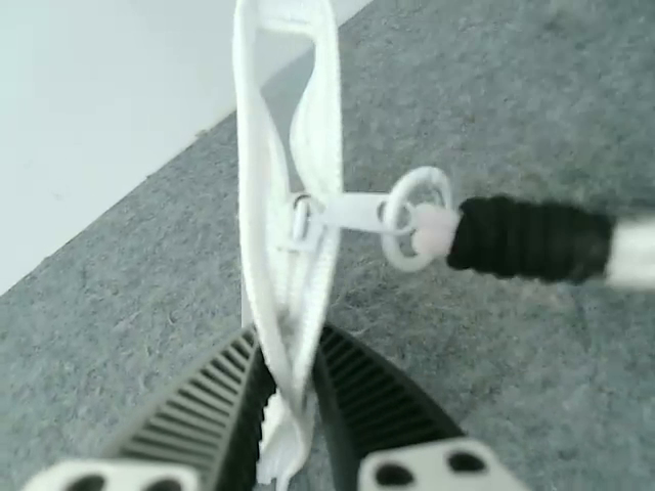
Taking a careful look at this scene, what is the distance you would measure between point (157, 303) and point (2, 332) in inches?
5.77

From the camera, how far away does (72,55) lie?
0.364m

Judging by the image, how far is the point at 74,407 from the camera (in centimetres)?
31.1

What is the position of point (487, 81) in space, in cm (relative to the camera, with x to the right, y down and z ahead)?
(11.6, -12.2, 33.6)

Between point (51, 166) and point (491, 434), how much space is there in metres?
0.392

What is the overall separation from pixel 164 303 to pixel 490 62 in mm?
297

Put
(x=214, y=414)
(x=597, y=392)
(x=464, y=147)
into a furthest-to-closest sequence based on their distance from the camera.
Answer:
(x=464, y=147), (x=597, y=392), (x=214, y=414)

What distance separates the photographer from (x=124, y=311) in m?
0.341

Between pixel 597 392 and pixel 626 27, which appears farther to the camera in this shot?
pixel 626 27

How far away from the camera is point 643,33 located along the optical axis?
0.312 metres

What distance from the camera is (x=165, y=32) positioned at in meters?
0.397

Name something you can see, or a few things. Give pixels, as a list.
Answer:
- pouch [282,204]

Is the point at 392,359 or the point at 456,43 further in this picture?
the point at 456,43

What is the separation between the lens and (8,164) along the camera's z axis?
37.4 centimetres

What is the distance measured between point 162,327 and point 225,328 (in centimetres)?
5.1

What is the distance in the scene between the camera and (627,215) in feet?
0.831

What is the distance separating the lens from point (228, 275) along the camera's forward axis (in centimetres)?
32.5

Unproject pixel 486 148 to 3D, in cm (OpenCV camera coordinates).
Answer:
(10.6, -6.7, 30.7)
